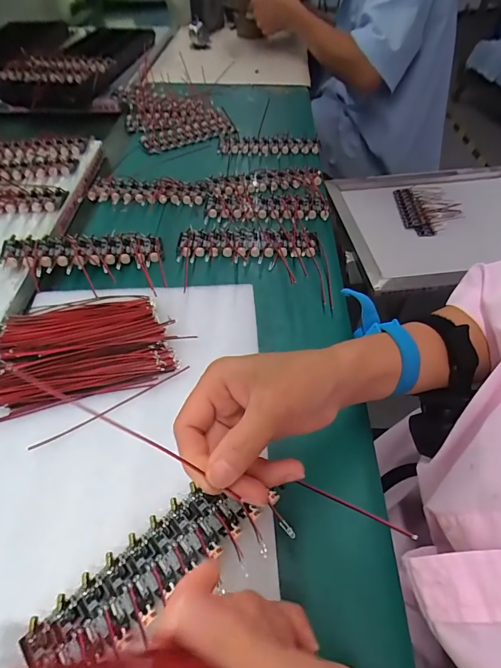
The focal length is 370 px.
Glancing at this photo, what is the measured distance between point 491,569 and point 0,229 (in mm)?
554

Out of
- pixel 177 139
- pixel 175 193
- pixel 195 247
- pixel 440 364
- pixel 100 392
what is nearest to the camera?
pixel 440 364

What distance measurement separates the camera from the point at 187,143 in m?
0.61

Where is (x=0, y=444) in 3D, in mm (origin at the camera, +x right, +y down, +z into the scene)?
(-184, 81, 274)

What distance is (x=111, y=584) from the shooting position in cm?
21.8

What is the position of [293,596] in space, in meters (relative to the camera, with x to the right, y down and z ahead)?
(0.026, 0.161, 0.228)

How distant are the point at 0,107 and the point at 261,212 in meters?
0.59

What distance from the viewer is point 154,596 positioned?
213mm

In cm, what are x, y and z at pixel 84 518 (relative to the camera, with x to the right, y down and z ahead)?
(-10.9, 12.1, 24.2)

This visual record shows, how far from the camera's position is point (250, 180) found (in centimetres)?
52.5

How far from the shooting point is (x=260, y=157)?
0.57 m

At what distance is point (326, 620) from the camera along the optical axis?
0.22 m

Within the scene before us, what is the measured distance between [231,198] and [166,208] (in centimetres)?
8.5

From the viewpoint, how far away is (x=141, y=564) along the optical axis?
224mm

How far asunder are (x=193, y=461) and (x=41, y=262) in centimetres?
30.6

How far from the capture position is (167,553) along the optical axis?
8.96 inches

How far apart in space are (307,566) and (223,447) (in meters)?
0.12

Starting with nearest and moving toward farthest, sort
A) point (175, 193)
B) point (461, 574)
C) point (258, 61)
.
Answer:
point (461, 574)
point (175, 193)
point (258, 61)

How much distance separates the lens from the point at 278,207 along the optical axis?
48.0 centimetres

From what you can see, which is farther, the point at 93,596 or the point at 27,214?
the point at 27,214

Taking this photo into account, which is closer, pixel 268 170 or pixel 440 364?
pixel 440 364

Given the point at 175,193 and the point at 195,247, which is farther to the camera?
the point at 175,193

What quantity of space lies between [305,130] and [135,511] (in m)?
0.86
